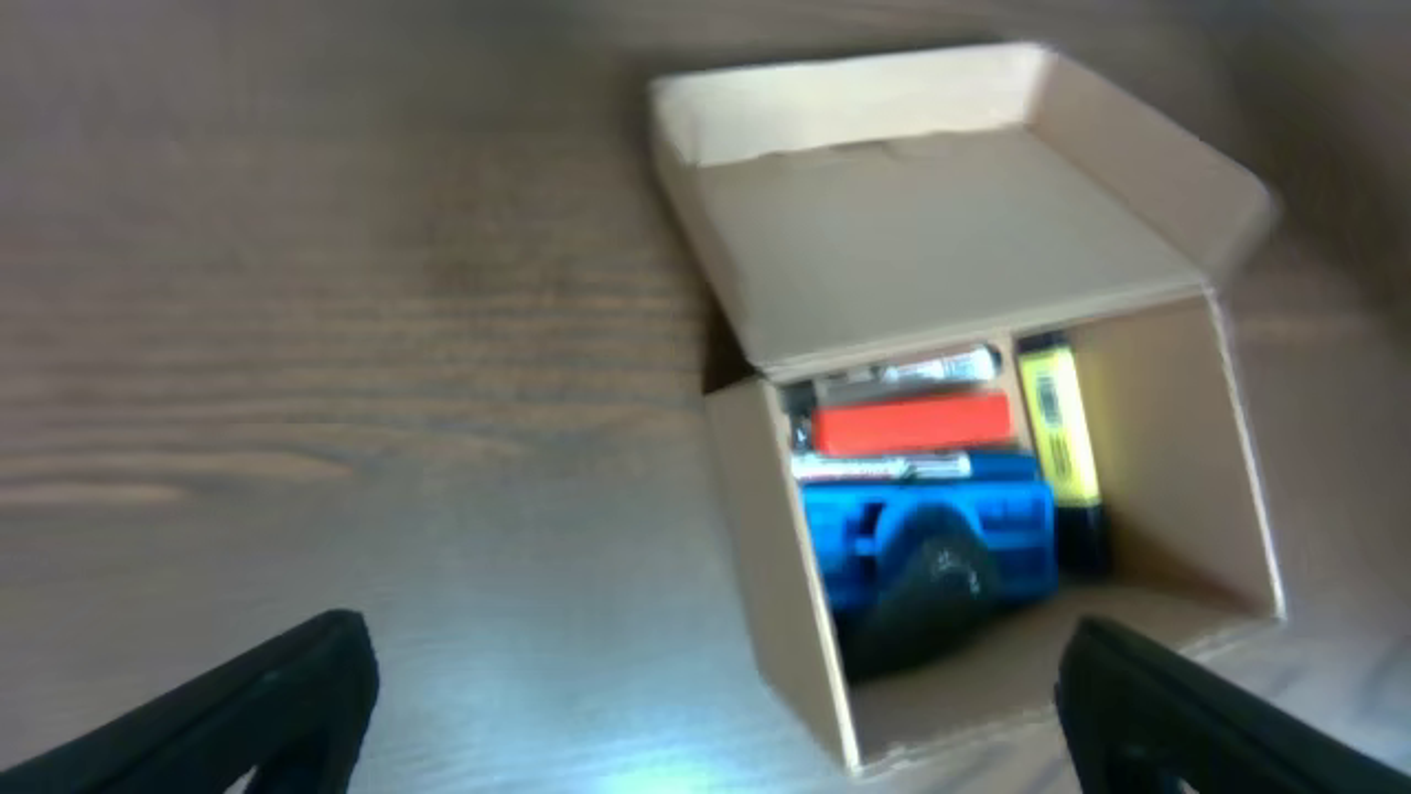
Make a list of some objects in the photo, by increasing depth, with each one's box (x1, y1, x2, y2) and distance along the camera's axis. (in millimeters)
black plastic object: [836, 509, 999, 682]; 303 mm
open cardboard box: [653, 44, 1283, 774]; 313 mm
blue plastic object: [803, 479, 1058, 611]; 320 mm
red plastic object: [814, 390, 1014, 457]; 331 mm
black plastic object: [780, 382, 818, 452]; 332 mm
yellow black marker: [1016, 333, 1111, 576]; 357 mm

